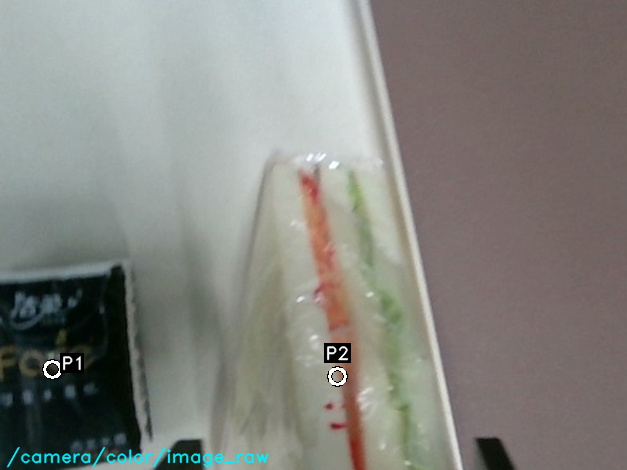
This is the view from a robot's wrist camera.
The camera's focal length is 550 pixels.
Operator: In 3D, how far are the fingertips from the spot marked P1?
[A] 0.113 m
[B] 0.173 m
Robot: A
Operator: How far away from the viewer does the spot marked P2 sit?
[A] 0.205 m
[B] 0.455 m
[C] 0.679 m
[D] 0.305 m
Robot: A
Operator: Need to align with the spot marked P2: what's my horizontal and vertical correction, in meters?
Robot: 0.006 m to the left / 0.004 m up.
